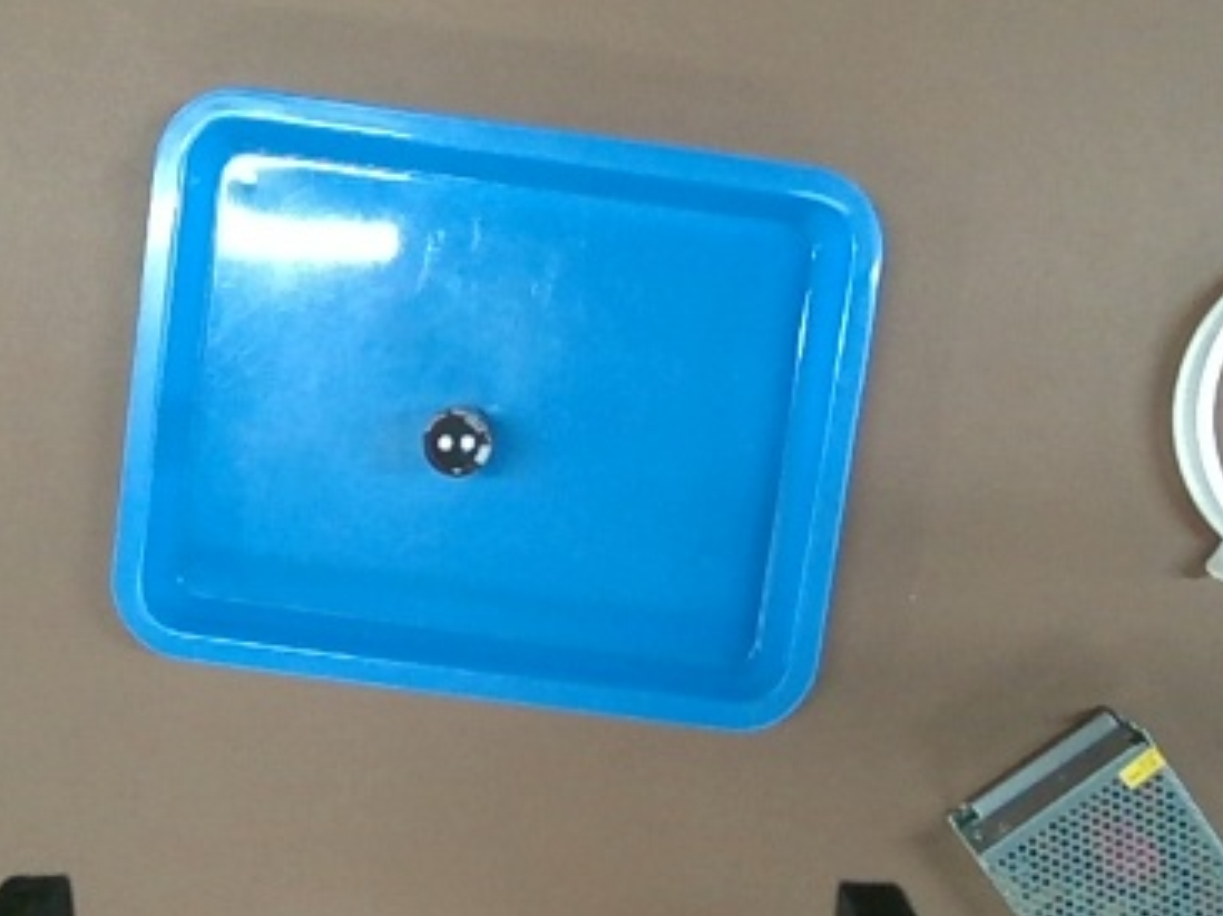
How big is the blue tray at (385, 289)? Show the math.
True span ≈ 33.5 cm
Edge pixels: (133, 364), (849, 456)
Span in the image = √((849 - 133)² + (456 - 364)²) = 722 px
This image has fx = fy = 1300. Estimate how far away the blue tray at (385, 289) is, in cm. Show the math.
Distance from the camera = focal length × true span / span in the image = 1300 × 33.5 / 722 = 60.3 cm
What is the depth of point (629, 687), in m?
0.62
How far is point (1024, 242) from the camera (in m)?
0.62
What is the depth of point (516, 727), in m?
0.64
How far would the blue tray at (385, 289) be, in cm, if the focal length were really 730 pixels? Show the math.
Distance from the camera = focal length × true span / span in the image = 730 × 33.5 / 722 = 33.9 cm
